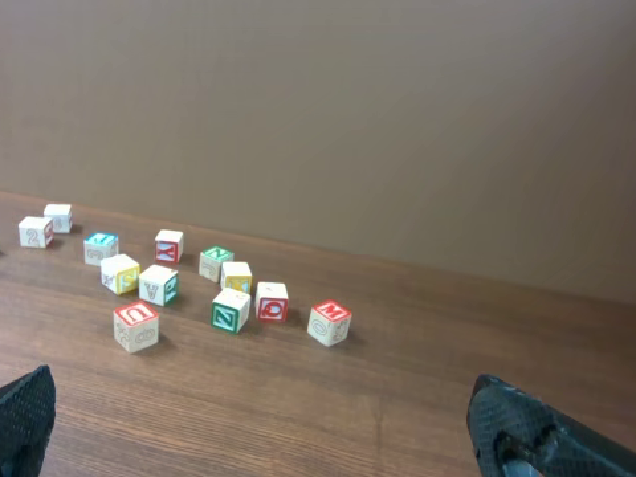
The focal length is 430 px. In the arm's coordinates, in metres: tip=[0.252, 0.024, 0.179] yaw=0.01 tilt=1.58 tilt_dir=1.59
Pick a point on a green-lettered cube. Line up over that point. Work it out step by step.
Green-lettered cube: pixel (229, 310)
Spot straight below the gripper: below the picture
Gap right in the picture ≈ -0.013 m
Gap up in the picture ≈ 0.282 m
Picture right, in the arm's axes = (cos(yaw), sin(yaw)) = (cos(0.01), sin(0.01)) = (1.000, 0.010)
Picture up, in the arm's axes = (-sin(yaw), cos(yaw)) = (-0.010, 1.000)
Move = gap right × picture right + gap up × picture up = -0.013 × (1.000, 0.010) + 0.282 × (-0.010, 1.000) = (-0.016, 0.282) m
Goal = tip + move = (0.252, 0.024) + (-0.016, 0.282) = (0.236, 0.306) m
Distance to move = √((-0.016)² + 0.282²) = 0.282 m
Lined up to begin with (within 0.02 m)? 0.282 ≥ 0.02, so no
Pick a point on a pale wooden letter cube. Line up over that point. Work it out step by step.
Pale wooden letter cube: pixel (135, 317)
Spot straight below the gripper: below the picture
Gap right in the picture ≈ -0.095 m
Gap up in the picture ≈ 0.246 m
Picture right, in the arm's axes = (cos(yaw), sin(yaw)) = (cos(0.01), sin(0.01)) = (1.000, 0.010)
Picture up, in the arm's axes = (-sin(yaw), cos(yaw)) = (-0.010, 1.000)
Move = gap right × picture right + gap up × picture up = -0.095 × (1.000, 0.010) + 0.246 × (-0.010, 1.000) = (-0.097, 0.245) m
Goal = tip + move = (0.252, 0.024) + (-0.097, 0.245) = (0.155, 0.269) m
Distance to move = √((-0.097)² + 0.245²) = 0.264 m
Lined up to begin with (within 0.02 m)? 0.264 ≥ 0.02, so no
